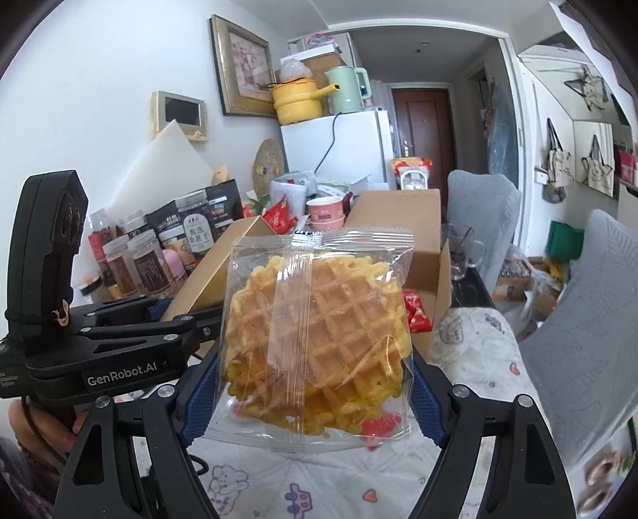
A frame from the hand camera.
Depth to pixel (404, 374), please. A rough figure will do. 8 centimeters
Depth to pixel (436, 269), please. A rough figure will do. 44 centimeters
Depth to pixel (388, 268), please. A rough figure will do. 10 centimeters
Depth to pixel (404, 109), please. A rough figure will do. 298 centimeters
